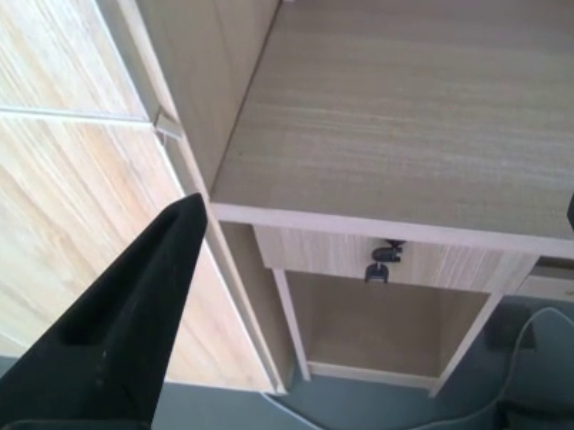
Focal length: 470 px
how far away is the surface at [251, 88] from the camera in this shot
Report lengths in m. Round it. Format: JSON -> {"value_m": 0.51}
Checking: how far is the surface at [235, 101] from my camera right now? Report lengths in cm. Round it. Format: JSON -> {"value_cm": 48}
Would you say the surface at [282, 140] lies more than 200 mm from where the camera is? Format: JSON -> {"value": true}
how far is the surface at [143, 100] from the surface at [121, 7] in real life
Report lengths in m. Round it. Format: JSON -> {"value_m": 0.06}
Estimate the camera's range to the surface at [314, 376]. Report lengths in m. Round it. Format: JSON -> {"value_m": 1.02}
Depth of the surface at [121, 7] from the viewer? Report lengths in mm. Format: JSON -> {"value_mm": 285}
